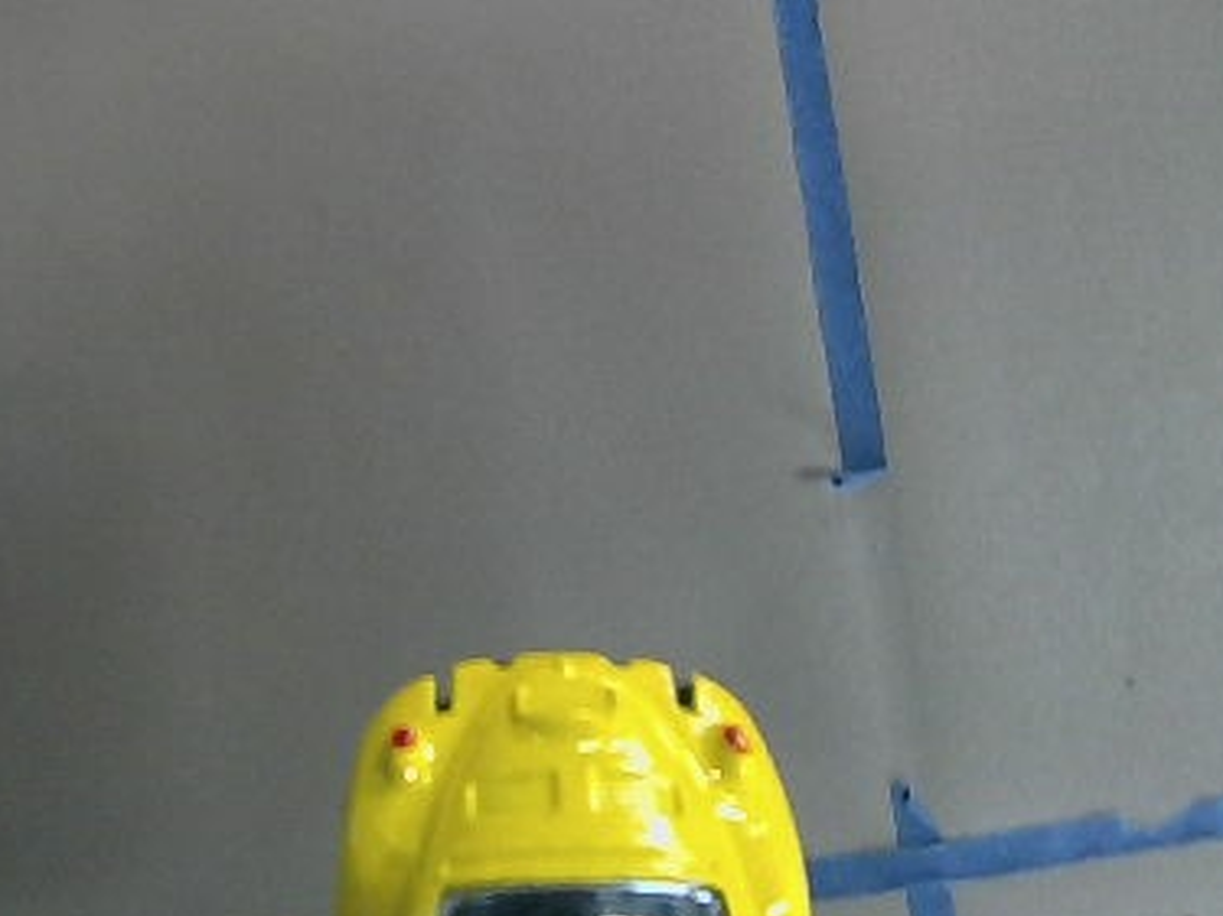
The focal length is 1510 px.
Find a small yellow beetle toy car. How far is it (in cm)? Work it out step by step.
Pixel: (575, 888)
Edge pixels: (340, 871), (803, 871)
Apparent size = 803 - 340 = 463 px
True size ~ 4.6 cm
Depth = focal length * true size / apparent size = 1510 * 4.6 / 463 = 15.0 cm
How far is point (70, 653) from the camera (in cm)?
33.7
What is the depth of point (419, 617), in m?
0.34
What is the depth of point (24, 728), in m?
0.34
